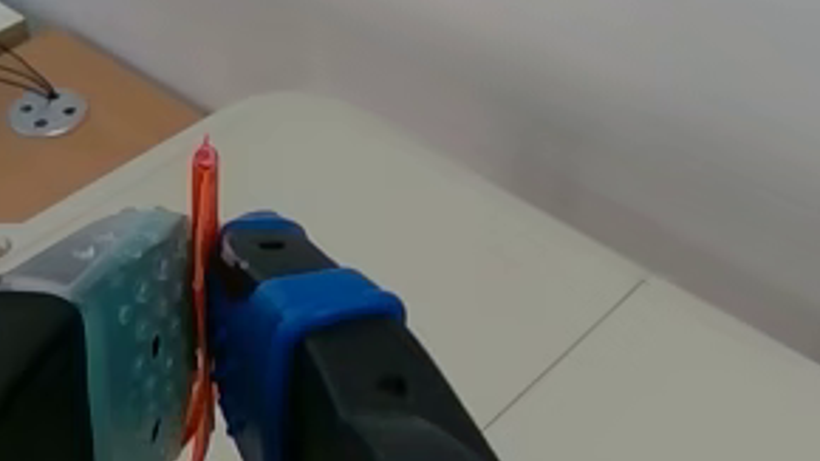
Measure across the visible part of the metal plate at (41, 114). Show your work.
Real size ~ 7.4 cm
Opposite edges: (9, 114), (86, 114)
Size in the image = 86 - 9 = 77 px
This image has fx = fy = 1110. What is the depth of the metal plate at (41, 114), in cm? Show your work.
Distance from the camera = focal length * real size / size in the image = 1110 * 7.4 / 77 = 106.7 cm
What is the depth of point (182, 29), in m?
1.030
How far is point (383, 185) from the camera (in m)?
0.647
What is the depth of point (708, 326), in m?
0.562
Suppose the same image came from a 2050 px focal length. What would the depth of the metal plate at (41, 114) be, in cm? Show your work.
Distance from the camera = focal length * real size / size in the image = 2050 * 7.4 / 77 = 197.0 cm
